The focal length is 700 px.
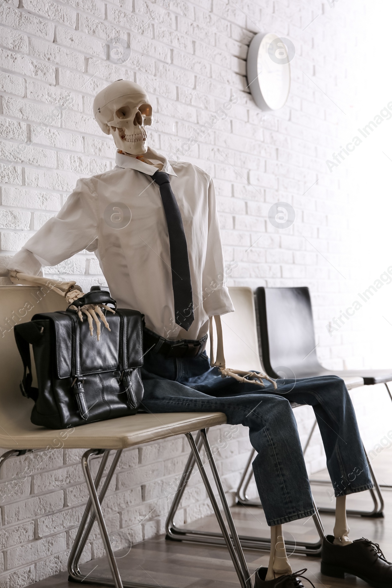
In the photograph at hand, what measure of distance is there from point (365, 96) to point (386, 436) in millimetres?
2056

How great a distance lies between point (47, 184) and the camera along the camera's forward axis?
82.8 inches

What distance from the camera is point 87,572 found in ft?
6.87

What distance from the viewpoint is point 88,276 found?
7.42ft

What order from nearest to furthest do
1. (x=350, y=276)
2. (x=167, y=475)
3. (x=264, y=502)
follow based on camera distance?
(x=264, y=502) → (x=167, y=475) → (x=350, y=276)

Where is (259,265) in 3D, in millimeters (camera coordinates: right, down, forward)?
(282, -125, 3124)

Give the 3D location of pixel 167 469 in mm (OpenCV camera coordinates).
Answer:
(-102, 635, 2544)

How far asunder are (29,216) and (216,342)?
3.25 feet

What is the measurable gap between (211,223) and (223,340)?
0.42 m

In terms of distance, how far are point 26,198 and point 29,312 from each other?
411 millimetres

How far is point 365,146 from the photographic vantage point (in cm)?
423

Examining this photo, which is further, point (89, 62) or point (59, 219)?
point (89, 62)

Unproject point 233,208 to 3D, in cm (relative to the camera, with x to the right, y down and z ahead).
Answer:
(16, -36, 296)

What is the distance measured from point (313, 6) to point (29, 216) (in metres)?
2.38

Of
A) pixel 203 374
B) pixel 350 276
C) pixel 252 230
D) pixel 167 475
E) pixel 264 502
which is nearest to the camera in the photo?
pixel 264 502

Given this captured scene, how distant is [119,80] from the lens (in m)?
2.06

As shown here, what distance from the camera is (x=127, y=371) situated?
5.72 ft

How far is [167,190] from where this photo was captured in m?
1.96

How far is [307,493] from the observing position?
163 centimetres

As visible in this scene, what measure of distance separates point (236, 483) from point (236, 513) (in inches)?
8.3

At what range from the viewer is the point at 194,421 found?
164 cm

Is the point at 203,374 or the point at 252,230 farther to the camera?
the point at 252,230

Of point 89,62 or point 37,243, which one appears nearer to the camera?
point 37,243
